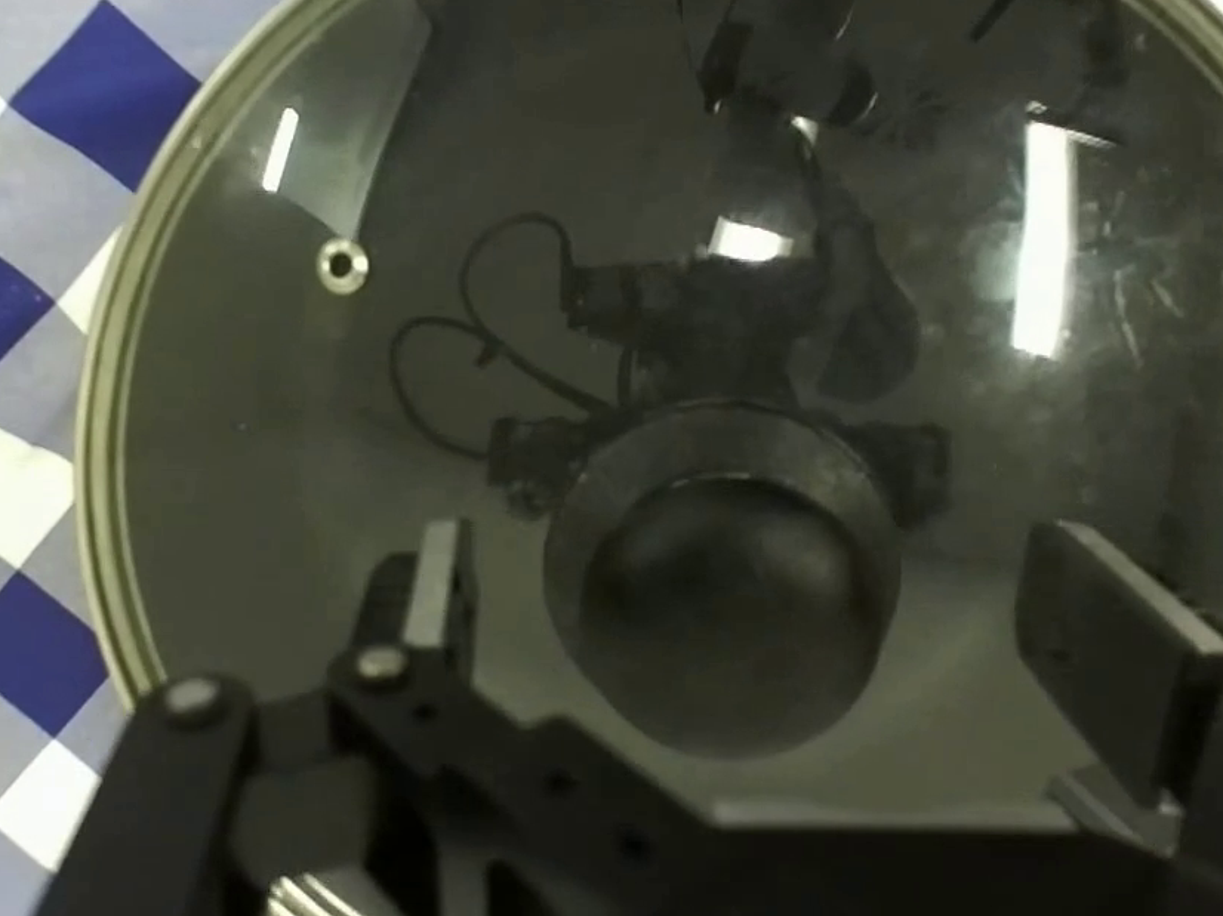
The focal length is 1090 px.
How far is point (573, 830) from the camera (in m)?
0.087
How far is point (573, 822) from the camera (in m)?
0.088
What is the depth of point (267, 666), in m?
0.223
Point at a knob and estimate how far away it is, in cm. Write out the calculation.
Location: (732, 607)
Opposite edges: (663, 743), (774, 410)
Size in the image = sqrt((774 - 663)**2 + (743 - 410)**2) = 351 px
True size ~ 5.6 cm
Distance = focal length * true size / size in the image = 1090 * 5.6 / 351 = 17.4 cm
